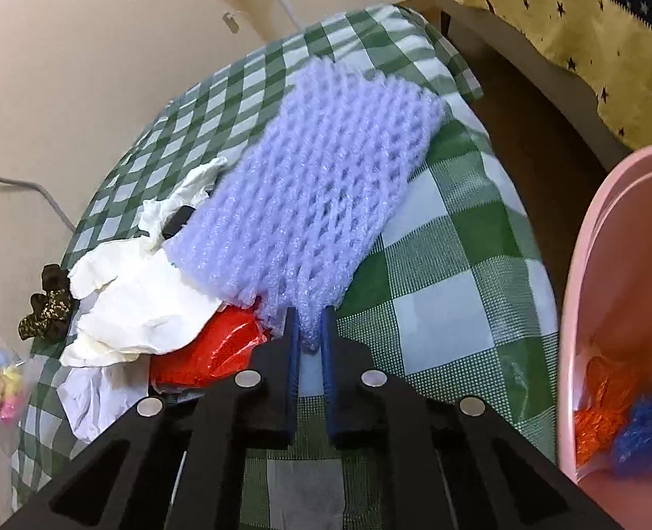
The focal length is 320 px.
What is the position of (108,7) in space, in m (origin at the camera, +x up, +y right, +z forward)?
(0.531, -0.452, 0.377)

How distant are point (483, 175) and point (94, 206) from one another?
0.439m

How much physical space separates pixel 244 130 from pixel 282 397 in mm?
249

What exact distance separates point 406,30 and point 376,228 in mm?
228

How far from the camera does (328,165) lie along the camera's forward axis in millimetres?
139

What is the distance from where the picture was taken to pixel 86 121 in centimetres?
36.5

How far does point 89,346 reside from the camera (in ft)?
0.334

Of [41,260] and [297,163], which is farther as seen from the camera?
[41,260]

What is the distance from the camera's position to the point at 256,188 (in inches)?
5.35

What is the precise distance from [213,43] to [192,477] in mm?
1064

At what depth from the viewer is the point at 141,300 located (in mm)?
121

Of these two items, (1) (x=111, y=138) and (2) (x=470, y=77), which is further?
(1) (x=111, y=138)

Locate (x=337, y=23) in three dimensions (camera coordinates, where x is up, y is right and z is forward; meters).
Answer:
(0.293, 0.018, 0.308)

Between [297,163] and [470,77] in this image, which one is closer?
[297,163]

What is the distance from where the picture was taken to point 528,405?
0.076 metres

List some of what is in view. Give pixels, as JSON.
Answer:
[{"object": "purple foam net", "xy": [320, 191]}]

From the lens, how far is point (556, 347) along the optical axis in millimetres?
91

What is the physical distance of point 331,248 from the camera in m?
0.129
